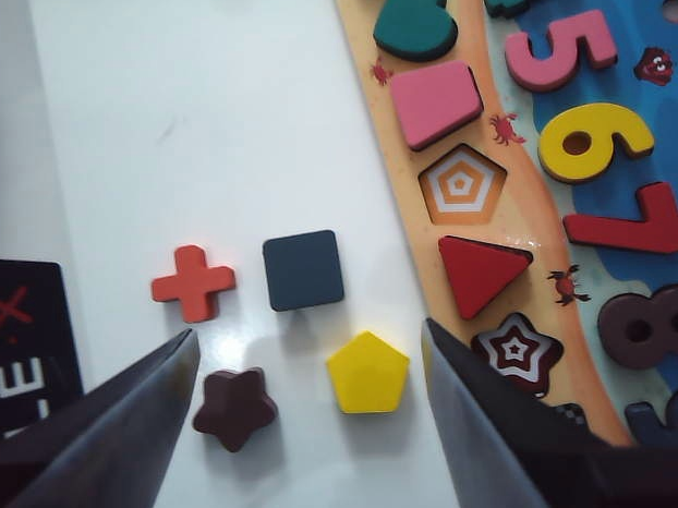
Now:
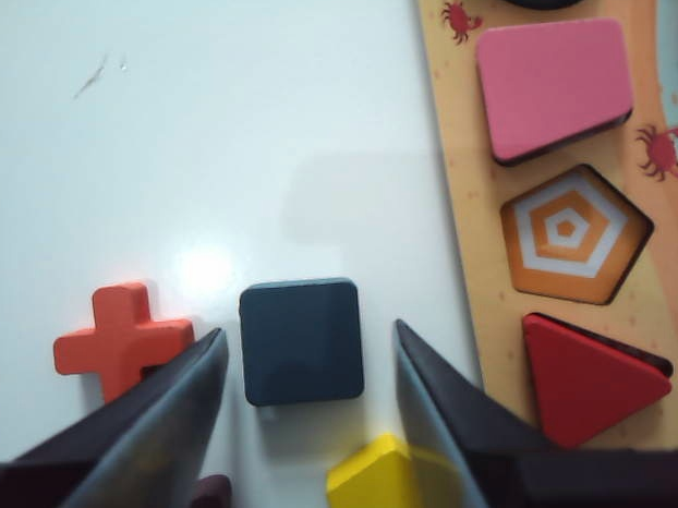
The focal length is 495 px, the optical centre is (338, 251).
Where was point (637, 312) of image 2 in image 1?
[506, 225]
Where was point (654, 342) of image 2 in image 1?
[519, 242]
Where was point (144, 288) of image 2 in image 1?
[203, 250]
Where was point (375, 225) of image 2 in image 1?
[344, 197]
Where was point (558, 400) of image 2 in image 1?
[465, 284]
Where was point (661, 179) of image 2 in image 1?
[506, 144]
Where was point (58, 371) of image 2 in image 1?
[153, 299]
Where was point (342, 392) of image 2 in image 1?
[330, 298]
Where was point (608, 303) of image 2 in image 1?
[488, 222]
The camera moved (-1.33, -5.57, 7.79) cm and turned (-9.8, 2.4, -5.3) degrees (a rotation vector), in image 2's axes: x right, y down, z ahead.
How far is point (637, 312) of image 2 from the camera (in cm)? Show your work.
In image 1: (506, 225)
Lens distortion: small
With the camera's turn undone = (506, 225) rotated by (9.8, -2.4, 5.3) degrees = (492, 155)
Shift in y = 155 − 312 = -157 px
Pixels from centre = 155 − 251 = -96 px
Depth = (focal length × move down − pixels from centre × move ahead) / shift = (495 × (-5.57) − (-96) × 7.79) / (-157) = (-2757.15 − (-747.84)) / (-157) = -2009.31 / (-157) = 12.8 cm
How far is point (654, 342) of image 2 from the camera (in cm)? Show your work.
In image 1: (519, 242)
Lens distortion: small
With the camera's turn undone = (519, 242) rotated by (9.8, -2.4, 5.3) degrees = (502, 173)
Shift in y = 173 − 342 = -169 px
Pixels from centre = 173 − 251 = -78 px
Depth = (focal length × move down − pixels from centre × move ahead) / shift = (495 × (-5.57) − (-78) × 7.79) / (-169) = (-2757.15 − (-607.62)) / (-169) = -2149.53 / (-169) = 12.7 cm
